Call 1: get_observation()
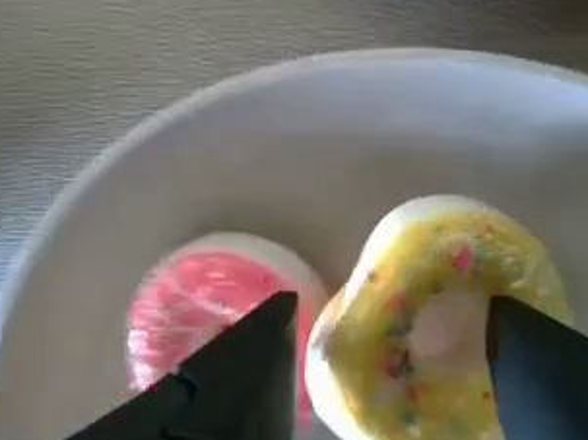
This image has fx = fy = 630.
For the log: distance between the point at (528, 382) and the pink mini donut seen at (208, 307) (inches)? 2.6
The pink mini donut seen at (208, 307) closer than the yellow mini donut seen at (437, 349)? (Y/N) N
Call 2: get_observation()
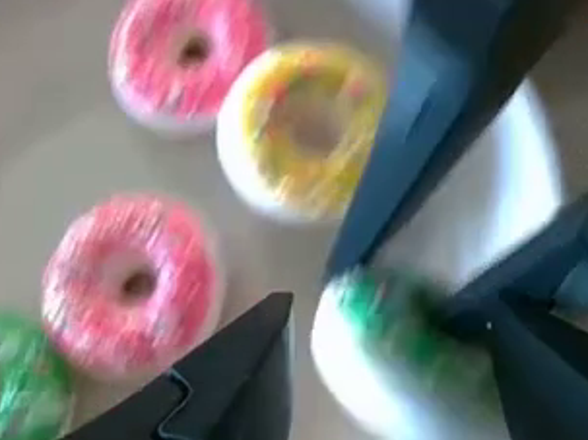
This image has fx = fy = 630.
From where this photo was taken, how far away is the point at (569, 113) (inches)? 7.4
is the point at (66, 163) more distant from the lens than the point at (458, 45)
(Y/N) Y
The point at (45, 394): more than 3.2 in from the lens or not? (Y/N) Y
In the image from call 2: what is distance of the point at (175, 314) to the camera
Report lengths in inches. 6.5
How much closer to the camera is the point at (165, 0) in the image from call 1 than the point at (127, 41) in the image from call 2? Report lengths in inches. 1.5
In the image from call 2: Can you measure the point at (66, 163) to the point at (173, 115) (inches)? 1.7
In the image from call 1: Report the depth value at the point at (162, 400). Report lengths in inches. 2.7
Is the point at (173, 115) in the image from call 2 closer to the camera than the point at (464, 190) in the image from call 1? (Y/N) N
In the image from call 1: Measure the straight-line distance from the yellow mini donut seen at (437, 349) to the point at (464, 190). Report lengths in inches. 1.2
